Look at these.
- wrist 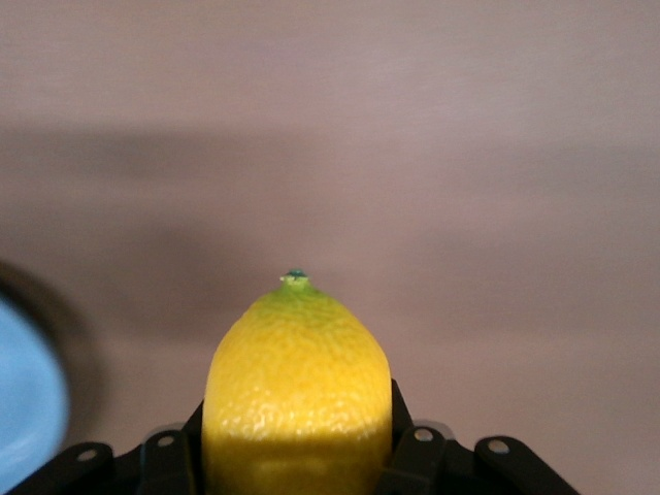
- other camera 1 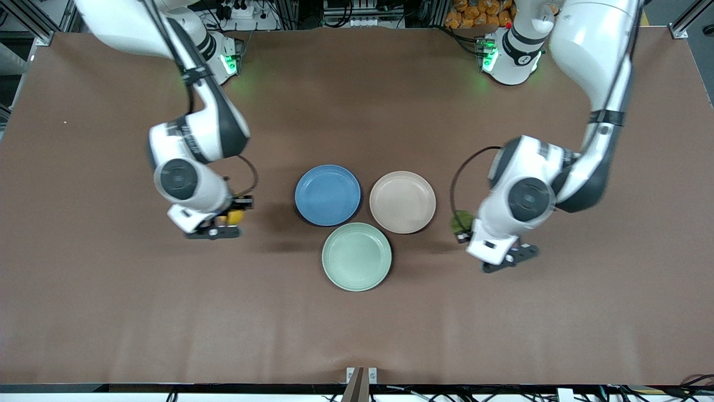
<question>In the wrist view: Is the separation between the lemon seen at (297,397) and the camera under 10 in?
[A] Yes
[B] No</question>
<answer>[A]</answer>
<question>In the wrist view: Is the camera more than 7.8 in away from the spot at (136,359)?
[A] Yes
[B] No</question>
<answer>[A]</answer>
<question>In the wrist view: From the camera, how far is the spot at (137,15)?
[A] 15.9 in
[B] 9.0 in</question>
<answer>[B]</answer>
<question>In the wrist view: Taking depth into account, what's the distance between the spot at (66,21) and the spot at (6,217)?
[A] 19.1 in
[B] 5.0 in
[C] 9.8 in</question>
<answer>[B]</answer>
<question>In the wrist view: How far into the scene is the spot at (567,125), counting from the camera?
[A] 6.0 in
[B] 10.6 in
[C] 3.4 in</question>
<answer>[B]</answer>
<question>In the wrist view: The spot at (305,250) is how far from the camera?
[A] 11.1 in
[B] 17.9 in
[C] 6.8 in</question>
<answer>[A]</answer>
